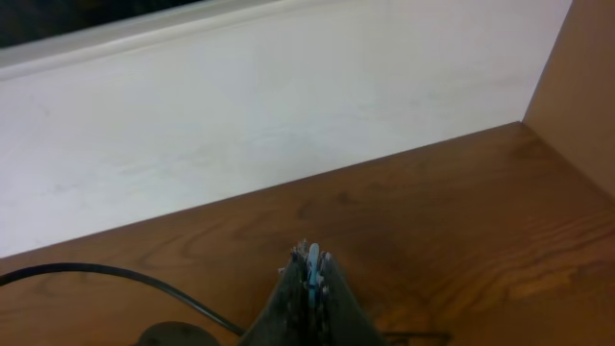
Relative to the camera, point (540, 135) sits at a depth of 68.9 cm.
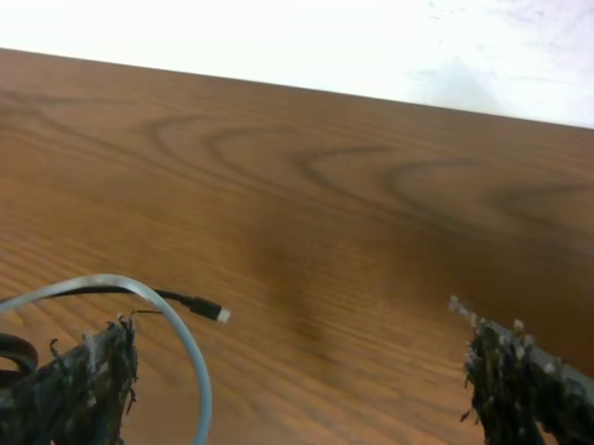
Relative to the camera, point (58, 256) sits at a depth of 41.9 cm.
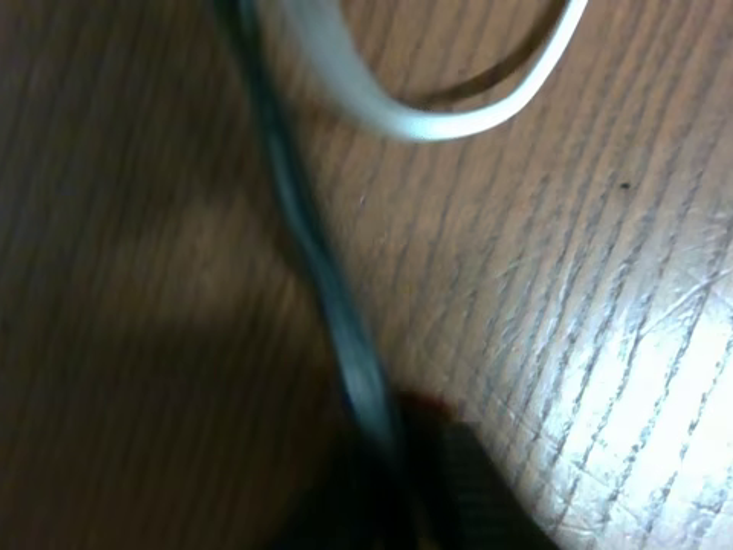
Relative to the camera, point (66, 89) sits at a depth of 10.1 cm.
